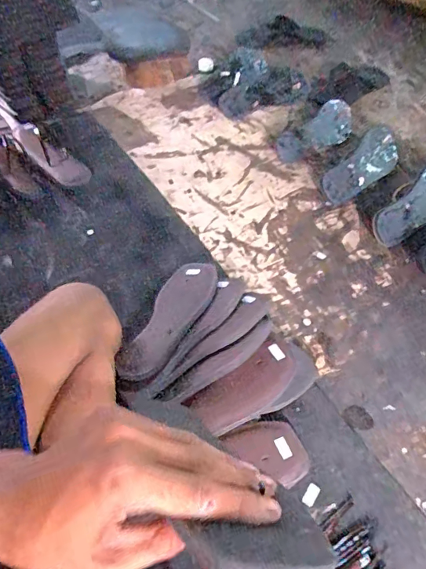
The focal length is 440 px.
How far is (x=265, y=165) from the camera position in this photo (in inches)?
36.81

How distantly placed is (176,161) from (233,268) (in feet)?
1.032

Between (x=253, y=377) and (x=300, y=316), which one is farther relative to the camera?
(x=300, y=316)

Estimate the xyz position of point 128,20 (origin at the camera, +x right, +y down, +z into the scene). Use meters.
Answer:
(-0.230, -0.718, 1.176)

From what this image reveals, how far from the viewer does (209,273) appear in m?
0.709

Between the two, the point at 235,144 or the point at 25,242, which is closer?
the point at 25,242

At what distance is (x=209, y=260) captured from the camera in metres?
0.733

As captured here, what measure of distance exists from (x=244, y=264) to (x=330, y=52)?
0.750m

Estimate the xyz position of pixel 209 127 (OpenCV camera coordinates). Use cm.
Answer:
(-0.9, -36.1, 100.1)

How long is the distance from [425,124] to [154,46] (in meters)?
0.700

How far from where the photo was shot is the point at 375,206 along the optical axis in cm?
86.3

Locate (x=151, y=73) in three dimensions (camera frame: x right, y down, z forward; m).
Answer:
(-0.151, -0.517, 1.064)

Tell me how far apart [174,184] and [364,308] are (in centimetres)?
44.2

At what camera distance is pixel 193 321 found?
631 mm

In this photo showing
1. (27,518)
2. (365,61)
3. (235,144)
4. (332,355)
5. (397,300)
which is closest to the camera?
(27,518)

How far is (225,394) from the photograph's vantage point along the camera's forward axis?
57.8cm

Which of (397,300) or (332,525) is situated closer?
(332,525)

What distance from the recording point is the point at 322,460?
0.561 meters

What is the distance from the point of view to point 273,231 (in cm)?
82.9

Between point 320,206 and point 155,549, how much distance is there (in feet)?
2.366

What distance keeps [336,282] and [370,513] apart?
360mm

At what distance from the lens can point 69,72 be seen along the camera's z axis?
46.00 inches

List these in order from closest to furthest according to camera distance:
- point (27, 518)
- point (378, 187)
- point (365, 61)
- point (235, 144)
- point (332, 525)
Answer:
point (27, 518), point (332, 525), point (378, 187), point (235, 144), point (365, 61)
